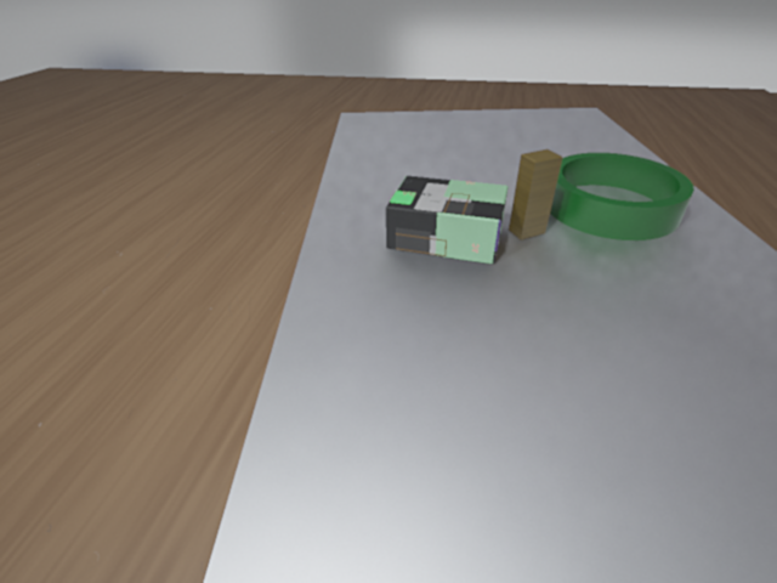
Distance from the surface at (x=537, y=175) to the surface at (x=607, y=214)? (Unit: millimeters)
About 58 mm.
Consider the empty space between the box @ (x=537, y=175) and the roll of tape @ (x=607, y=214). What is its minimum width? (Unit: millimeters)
About 20 mm.
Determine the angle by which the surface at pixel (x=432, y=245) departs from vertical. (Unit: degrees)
About 0°.
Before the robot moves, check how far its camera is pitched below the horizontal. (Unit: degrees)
About 38°.
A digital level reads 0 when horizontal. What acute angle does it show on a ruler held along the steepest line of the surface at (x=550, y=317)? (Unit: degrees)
About 0°.
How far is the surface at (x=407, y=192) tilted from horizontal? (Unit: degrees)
About 0°.
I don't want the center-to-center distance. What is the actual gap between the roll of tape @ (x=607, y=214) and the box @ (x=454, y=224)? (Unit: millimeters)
About 41 mm.
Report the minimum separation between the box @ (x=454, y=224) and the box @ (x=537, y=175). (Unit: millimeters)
About 4 mm.
